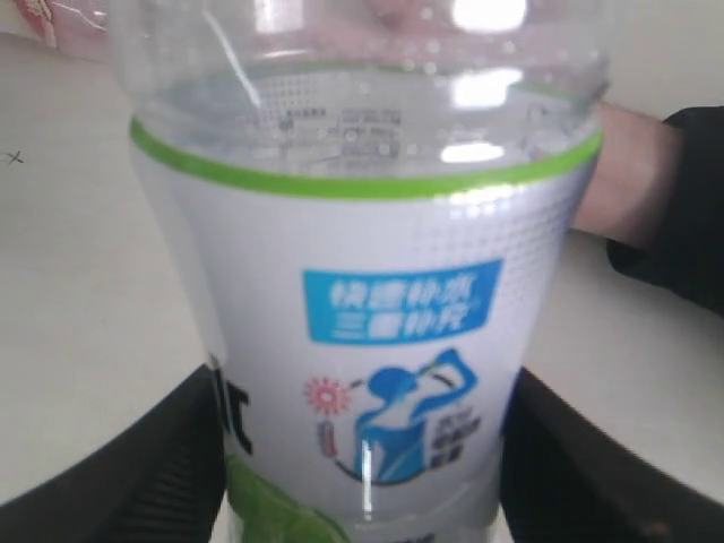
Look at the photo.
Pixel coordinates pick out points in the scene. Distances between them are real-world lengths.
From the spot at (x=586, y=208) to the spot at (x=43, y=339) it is 11.8 inches.
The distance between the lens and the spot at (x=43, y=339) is 12.5 inches.
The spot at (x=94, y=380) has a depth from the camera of 12.5 inches.
